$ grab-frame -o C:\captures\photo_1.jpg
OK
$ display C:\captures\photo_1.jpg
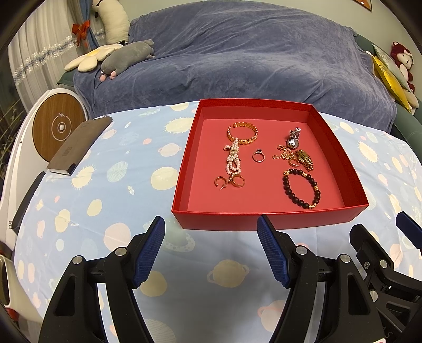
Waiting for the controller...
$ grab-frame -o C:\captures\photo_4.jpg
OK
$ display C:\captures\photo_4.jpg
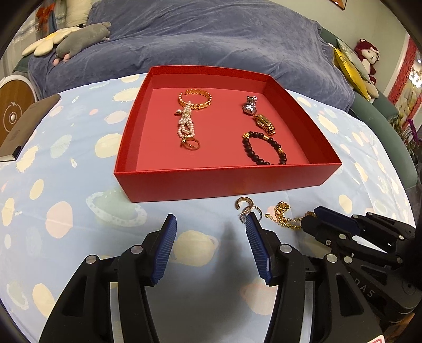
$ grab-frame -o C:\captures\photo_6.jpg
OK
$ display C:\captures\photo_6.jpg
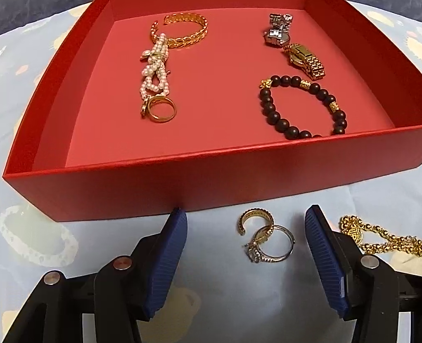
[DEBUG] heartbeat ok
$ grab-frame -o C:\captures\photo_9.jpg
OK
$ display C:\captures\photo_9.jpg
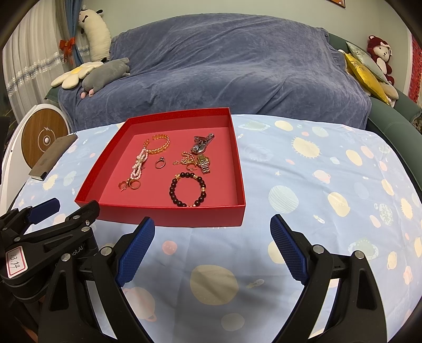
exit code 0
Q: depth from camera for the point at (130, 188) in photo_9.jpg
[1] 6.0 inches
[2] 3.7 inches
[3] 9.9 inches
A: 3
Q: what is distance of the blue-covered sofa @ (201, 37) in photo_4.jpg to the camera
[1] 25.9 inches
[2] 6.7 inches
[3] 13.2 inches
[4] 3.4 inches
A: 1
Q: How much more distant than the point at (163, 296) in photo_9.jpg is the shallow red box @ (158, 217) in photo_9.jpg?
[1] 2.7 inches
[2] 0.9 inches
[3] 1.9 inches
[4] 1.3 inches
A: 3
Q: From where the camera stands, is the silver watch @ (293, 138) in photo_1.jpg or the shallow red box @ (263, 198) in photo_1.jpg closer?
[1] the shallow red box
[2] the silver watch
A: 1
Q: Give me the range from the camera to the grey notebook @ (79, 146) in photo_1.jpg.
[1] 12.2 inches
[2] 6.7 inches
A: 1
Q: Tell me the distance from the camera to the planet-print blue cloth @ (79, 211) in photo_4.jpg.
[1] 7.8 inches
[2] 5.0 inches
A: 2
